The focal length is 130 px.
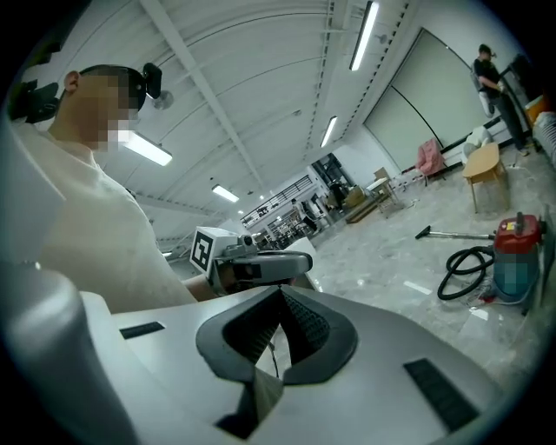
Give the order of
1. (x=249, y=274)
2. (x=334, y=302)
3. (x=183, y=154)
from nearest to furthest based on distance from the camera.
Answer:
(x=334, y=302), (x=249, y=274), (x=183, y=154)

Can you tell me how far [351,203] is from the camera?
497.0 centimetres

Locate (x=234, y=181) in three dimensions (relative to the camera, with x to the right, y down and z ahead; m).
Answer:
(-1.116, -1.078, 3.219)

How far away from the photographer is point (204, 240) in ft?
0.651

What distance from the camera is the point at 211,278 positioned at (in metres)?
0.184

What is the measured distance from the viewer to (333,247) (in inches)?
131.47

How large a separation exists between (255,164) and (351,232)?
123.25 inches

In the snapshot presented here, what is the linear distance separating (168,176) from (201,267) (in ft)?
8.323

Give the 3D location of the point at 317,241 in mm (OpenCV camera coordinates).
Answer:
(1348, 627, 4386)

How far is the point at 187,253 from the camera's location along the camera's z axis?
4.248 meters

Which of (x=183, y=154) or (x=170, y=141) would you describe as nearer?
(x=170, y=141)

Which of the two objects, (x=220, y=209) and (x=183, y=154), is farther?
(x=220, y=209)

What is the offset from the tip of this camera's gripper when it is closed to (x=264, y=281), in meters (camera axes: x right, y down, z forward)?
(-0.011, 0.025, 0.061)

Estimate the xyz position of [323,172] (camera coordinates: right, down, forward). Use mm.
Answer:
(1916, -2133, 5194)

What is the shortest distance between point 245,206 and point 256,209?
0.483 metres

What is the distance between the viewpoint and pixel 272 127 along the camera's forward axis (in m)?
2.247

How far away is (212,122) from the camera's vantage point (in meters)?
1.472

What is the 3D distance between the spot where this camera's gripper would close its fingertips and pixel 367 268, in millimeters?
2016

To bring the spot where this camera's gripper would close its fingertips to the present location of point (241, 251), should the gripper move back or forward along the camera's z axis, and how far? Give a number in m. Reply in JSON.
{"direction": "forward", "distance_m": 0.112}

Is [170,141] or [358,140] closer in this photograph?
[170,141]

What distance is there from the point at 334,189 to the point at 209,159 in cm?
488.3

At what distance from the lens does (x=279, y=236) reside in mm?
4626

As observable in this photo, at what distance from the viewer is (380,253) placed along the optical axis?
166.0cm

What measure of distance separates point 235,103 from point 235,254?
7.085 ft

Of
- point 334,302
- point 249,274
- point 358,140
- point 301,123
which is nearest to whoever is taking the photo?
point 334,302

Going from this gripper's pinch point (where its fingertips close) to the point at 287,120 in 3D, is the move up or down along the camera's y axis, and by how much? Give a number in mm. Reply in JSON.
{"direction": "up", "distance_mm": 2147}

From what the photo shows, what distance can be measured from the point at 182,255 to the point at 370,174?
309.75 inches
